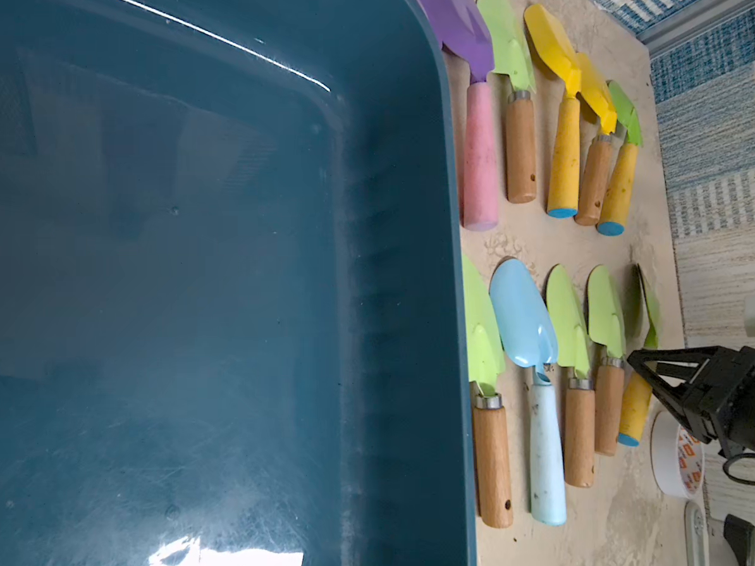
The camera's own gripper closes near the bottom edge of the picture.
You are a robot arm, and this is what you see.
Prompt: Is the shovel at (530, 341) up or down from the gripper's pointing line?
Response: Down.

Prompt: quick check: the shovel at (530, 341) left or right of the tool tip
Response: Right.

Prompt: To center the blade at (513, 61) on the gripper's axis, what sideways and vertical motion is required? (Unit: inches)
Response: Right: 5.8 in and up: 4.3 in.

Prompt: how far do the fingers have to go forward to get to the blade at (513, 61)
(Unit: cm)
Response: 35.2 cm.

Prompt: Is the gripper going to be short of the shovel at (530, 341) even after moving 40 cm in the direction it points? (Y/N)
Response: N.

